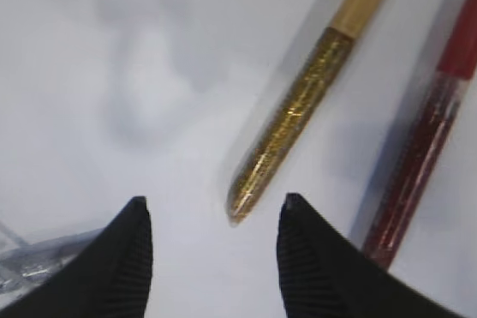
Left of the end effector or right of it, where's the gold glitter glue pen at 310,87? Right, as far as I can tell.
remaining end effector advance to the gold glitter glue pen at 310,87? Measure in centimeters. About 6.2 centimeters, forward only.
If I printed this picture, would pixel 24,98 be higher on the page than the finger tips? Yes.
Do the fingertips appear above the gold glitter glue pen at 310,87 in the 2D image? No.
